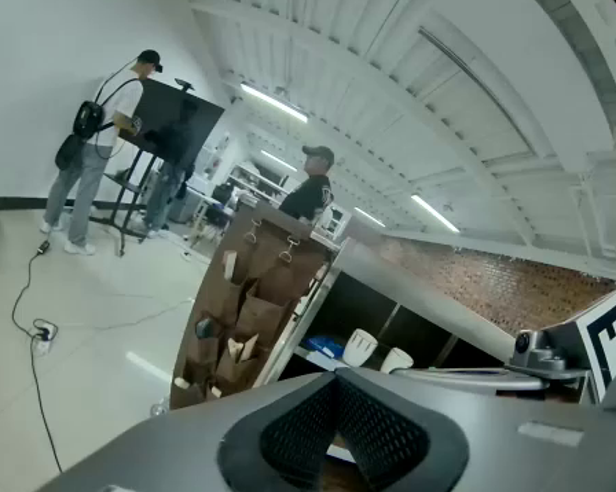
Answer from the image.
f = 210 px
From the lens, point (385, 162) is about 335cm away.
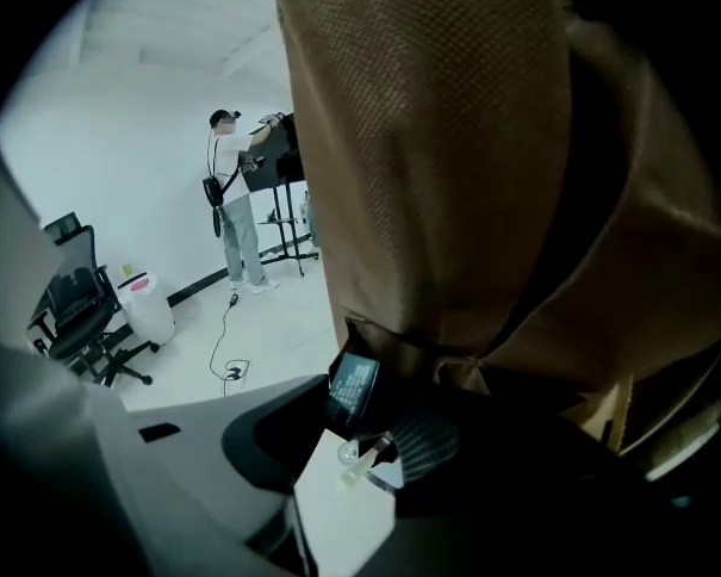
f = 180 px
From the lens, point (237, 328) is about 114cm away.
